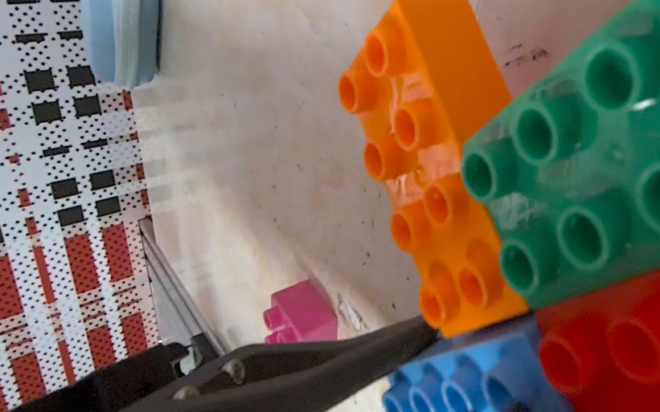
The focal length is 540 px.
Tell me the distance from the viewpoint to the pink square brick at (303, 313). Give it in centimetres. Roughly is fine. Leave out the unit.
28

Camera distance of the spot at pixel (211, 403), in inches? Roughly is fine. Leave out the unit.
6

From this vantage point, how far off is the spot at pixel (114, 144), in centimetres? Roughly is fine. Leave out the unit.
68

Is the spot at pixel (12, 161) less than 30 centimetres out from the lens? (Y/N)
N.

